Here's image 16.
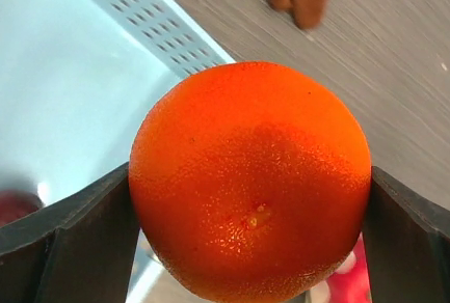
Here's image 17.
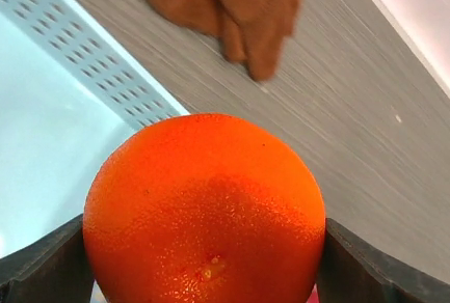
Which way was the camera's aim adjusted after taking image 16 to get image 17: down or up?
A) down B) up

B

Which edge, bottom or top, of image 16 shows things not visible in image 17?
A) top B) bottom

B

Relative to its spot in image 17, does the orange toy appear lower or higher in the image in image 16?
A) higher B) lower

A

